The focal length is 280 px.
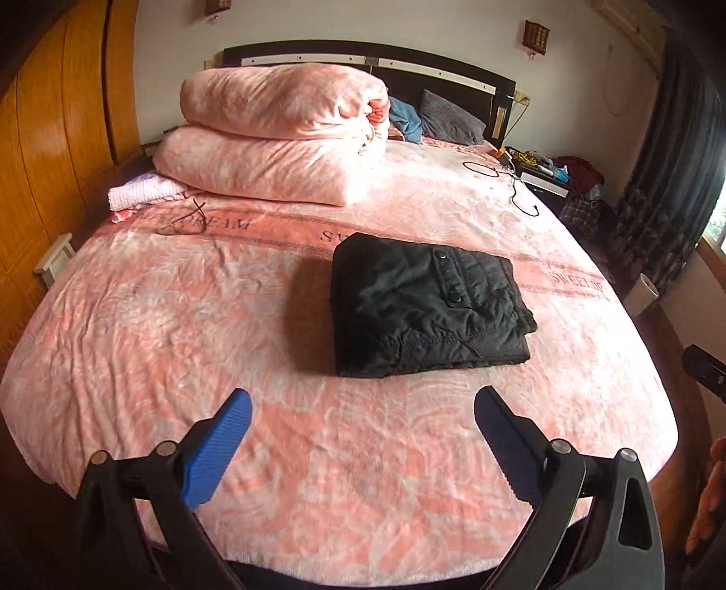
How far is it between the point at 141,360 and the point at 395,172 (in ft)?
3.014

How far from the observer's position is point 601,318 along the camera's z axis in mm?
530

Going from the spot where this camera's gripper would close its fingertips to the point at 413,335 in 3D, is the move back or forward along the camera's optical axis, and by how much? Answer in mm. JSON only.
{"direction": "forward", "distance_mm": 205}

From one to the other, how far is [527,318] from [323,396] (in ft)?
1.113

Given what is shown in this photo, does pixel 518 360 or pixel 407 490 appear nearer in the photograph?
pixel 407 490

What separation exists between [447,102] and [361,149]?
104.7 centimetres

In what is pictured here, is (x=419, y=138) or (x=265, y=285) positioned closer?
(x=265, y=285)

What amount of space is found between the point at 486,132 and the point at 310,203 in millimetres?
1604

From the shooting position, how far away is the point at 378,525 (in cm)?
24.0

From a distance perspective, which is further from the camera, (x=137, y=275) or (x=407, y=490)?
(x=137, y=275)

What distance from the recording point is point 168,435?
0.874 feet

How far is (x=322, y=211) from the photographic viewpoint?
64.4 centimetres

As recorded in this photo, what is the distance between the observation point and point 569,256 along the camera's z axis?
712 millimetres

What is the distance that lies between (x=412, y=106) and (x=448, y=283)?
59.61 inches

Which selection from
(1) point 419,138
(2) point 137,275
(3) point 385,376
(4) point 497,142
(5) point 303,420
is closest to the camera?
(5) point 303,420

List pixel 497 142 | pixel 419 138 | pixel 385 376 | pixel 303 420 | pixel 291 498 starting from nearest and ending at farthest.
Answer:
pixel 291 498, pixel 303 420, pixel 385 376, pixel 419 138, pixel 497 142

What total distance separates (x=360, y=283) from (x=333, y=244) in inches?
7.84

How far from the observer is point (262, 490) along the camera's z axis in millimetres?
253

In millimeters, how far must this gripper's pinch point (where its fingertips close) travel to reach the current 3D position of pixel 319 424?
227

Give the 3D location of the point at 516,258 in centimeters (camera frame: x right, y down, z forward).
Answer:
(39.6, -12.8, 62.9)

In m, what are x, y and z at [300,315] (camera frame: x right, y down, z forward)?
(-0.099, 0.013, 0.429)

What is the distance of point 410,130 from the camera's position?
1.233 meters

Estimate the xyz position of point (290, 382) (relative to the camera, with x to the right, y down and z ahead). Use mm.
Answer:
(-97, 100, 354)

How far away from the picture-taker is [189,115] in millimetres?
557

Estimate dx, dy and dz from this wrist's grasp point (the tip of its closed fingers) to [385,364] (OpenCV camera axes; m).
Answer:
(0.027, 0.034, 0.198)

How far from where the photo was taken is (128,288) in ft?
1.332

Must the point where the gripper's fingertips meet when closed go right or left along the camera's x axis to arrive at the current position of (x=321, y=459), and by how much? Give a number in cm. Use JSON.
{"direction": "left", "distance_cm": 4.9}
